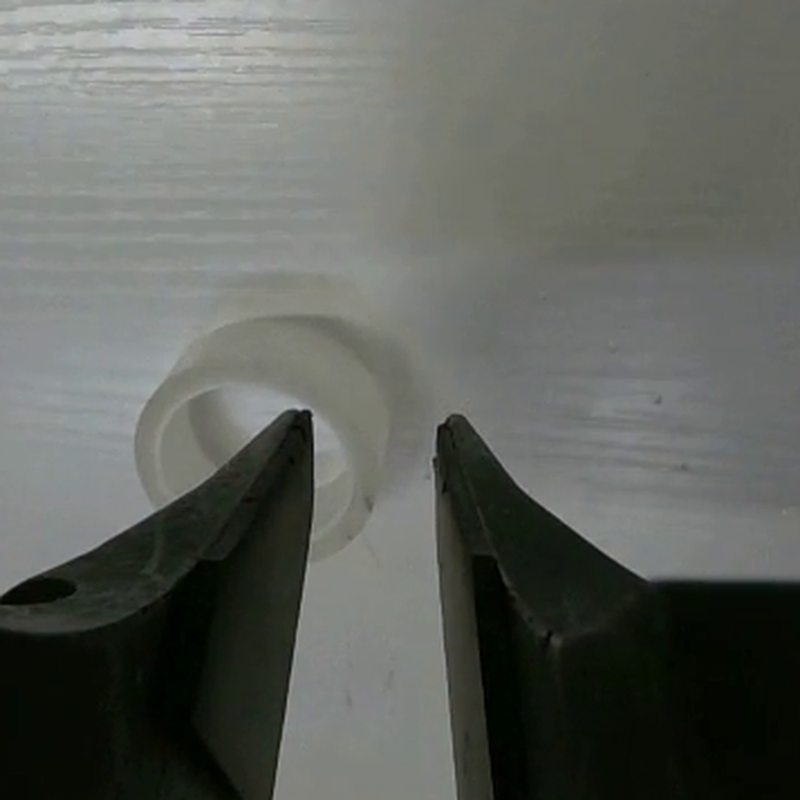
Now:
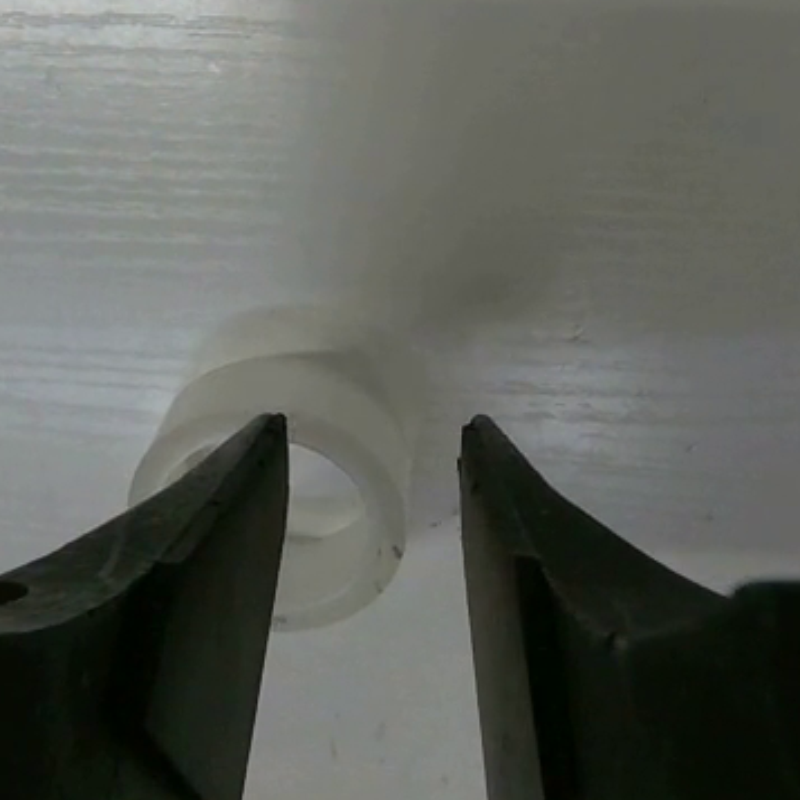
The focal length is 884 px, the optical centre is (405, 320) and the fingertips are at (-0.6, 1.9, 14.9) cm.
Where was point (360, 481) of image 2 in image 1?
[351, 437]
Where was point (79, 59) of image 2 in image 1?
[101, 59]
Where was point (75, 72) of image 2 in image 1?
[97, 71]
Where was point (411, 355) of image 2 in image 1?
[396, 323]
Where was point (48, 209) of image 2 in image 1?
[77, 192]
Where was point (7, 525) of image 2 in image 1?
[41, 486]
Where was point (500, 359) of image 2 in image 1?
[481, 324]
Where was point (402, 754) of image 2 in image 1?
[406, 704]
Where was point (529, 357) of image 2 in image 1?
[506, 320]
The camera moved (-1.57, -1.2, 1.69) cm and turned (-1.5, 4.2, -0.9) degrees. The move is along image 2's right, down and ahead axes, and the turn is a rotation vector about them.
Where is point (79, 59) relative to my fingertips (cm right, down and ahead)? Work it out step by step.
In image 1: (101, 59)
Lens distortion: small
Corrected for the turn = (101, 59) rotated by (1.5, -4.2, 0.9) degrees = (28, 20)
Shift in x = 28 − 79 = -51 px
Pixels from centre = 28 − 405 = -377 px
Depth = (focal length × move right − pixels from centre × move ahead) / shift = (884 × (-1.57) − (-377) × 1.69) / (-51) = (-1387.88 − (-637.13)) / (-51) = -750.75 / (-51) = 14.7 cm
Right of the camera = (x − centre x) × depth / focal length = (79 − 405) × 14.7 / 884 = -5.4 cm
Down from the camera = (y − centre y) × depth / focal length = (59 − 320) × 14.7 / 884 = -4.3 cm
From the fingertips = (right, down, depth) − fingertips = (-5.4, -4.3, 14.7) − (-0.6, 1.9, 14.9) = (-4.8, -6.2, -0.2) cm
Is that point where the fingertips would close? no
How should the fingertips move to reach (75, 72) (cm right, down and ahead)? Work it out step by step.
In image 1: (97, 71)
Lens distortion: small
Corrected for the turn = (97, 71) rotated by (1.5, -4.2, 0.9) degrees = (24, 33)
Shift in x = 24 − 75 = -51 px
Pixels from centre = 24 − 405 = -381 px
Depth = (focal length × move right − pixels from centre × move ahead) / shift = (884 × (-1.57) − (-381) × 1.69) / (-51) = (-1387.88 − (-643.89)) / (-51) = -743.99 / (-51) = 14.6 cm
Right of the camera = (x − centre x) × depth / focal length = (75 − 405) × 14.6 / 884 = -5.5 cm
Down from the camera = (y − centre y) × depth / focal length = (72 − 320) × 14.6 / 884 = -4.1 cm
From the fingertips = (right, down, depth) − fingertips = (-5.5, -4.1, 14.6) − (-0.6, 1.9, 14.9) = (-4.9, -6.0, -0.3) cm
Is that point where the fingertips would close? no
